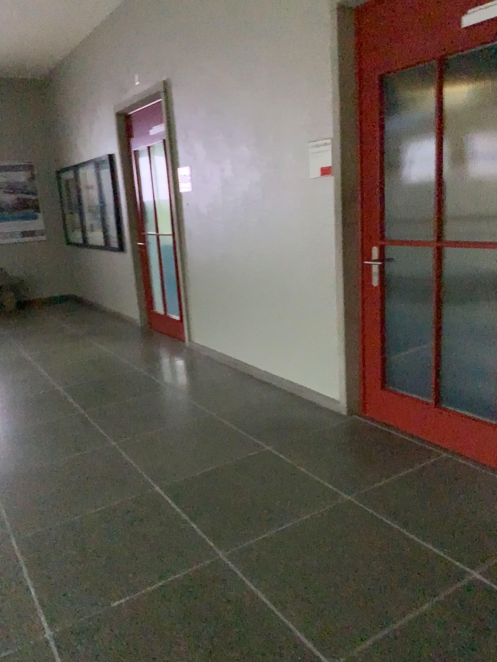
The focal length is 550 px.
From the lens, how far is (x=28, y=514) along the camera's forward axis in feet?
8.57

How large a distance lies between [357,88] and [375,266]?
997 millimetres

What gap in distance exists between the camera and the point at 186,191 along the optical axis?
16.3 ft

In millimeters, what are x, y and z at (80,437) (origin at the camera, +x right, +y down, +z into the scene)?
(-1051, 713, 3441)

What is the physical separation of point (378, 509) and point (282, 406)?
1392 millimetres

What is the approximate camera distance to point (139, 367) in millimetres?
4828

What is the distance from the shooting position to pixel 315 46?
10.6ft

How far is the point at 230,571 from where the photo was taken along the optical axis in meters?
2.12

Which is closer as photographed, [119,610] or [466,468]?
[119,610]

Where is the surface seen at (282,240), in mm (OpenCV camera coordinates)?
(244, -586, 3848)

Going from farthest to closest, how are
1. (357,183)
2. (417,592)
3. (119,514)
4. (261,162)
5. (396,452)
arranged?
(261,162)
(357,183)
(396,452)
(119,514)
(417,592)

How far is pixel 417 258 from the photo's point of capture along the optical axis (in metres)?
4.14

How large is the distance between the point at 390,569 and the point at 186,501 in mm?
1008

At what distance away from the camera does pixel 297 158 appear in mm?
3539

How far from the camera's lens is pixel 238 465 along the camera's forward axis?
295 cm

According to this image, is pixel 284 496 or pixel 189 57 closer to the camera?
pixel 284 496

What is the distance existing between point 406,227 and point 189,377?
2082 millimetres

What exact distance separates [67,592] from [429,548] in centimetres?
140

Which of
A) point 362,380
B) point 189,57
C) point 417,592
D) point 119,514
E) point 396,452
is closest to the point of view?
point 417,592

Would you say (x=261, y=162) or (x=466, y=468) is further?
(x=261, y=162)

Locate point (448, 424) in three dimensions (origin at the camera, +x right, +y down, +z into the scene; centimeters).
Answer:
(108, 54, 295)

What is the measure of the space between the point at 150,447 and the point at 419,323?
2230 mm

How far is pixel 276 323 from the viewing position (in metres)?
4.08
